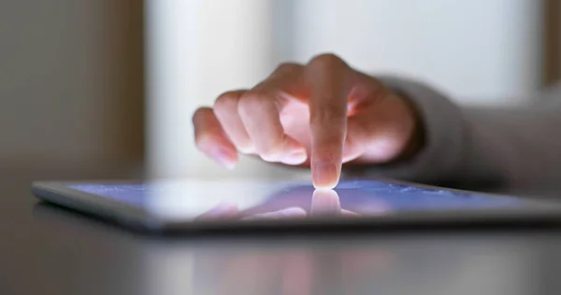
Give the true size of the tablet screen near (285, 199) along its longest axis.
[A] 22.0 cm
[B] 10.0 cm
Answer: [A]
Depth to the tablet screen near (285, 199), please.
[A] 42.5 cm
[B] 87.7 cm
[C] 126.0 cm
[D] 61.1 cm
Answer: [D]
